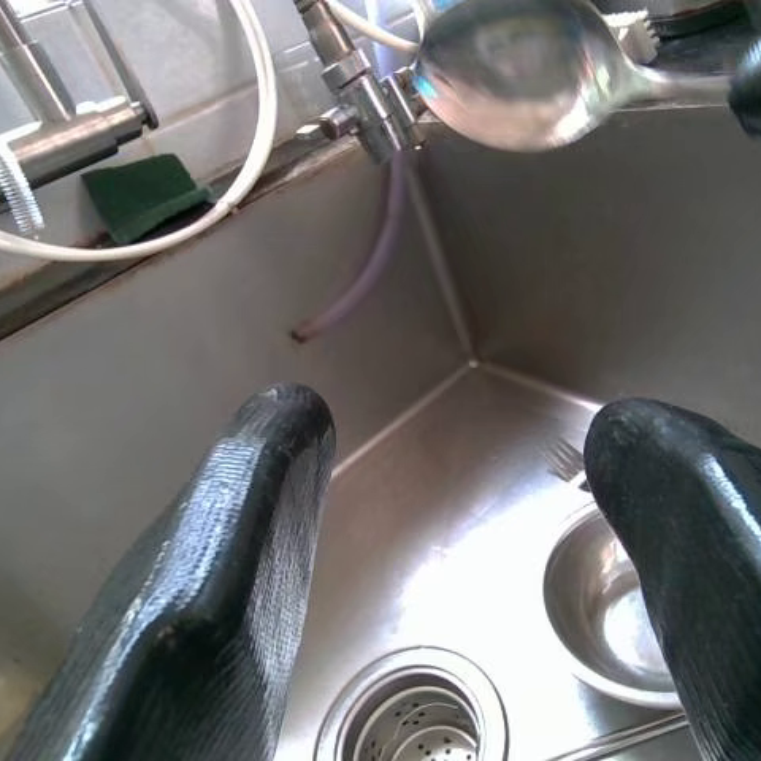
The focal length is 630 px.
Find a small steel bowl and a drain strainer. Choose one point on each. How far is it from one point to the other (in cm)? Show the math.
Small steel bowl: pixel (611, 596), depth: about 35.6 cm
Drain strainer: pixel (414, 720), depth: about 35.8 cm
Difference across the image: about 13.3 cm
Depth difference = 35.8 - 35.6 = 0.2 cm
Straight-line distance = sqrt(difference across the image^2 + depth difference^2) = sqrt(13.3^2 + 0.2^2) = 13.3 cm
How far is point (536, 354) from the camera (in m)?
0.500
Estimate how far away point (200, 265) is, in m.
0.403
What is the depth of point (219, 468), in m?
0.070
